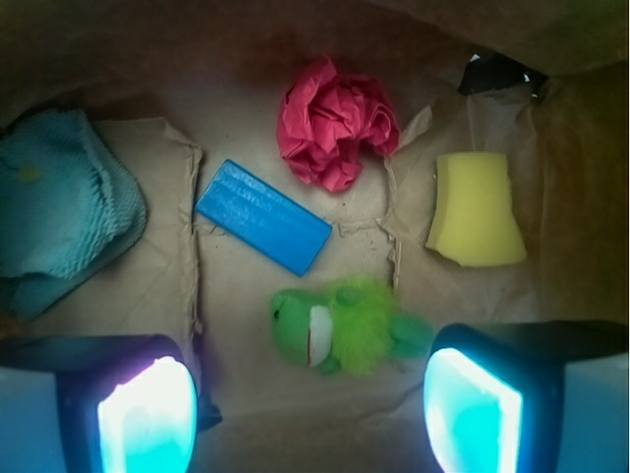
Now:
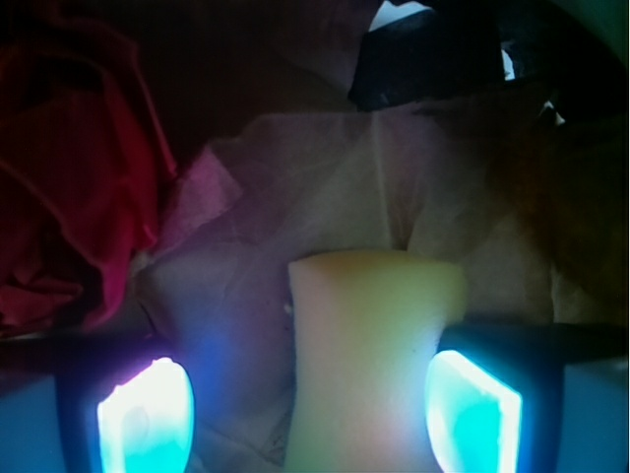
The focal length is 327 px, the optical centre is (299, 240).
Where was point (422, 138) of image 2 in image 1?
[490, 106]
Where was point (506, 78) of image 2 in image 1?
[525, 81]
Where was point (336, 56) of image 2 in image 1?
[454, 74]
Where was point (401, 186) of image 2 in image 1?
[480, 127]
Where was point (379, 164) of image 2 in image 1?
[471, 117]
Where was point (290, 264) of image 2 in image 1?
[430, 159]
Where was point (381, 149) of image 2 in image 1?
[472, 111]
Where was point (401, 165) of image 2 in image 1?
[480, 118]
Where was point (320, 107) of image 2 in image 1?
[446, 95]
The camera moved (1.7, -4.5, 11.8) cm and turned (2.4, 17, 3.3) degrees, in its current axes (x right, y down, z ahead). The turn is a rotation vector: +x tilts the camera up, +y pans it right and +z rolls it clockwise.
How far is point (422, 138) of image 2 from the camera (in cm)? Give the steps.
In image 1: (490, 106)
Lens distortion: too large to triangulate
Depth by eye ≈ 6.9 cm
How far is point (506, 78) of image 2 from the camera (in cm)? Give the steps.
In image 1: (525, 81)
Lens distortion: too large to triangulate
Depth by eye ≈ 6.1 cm
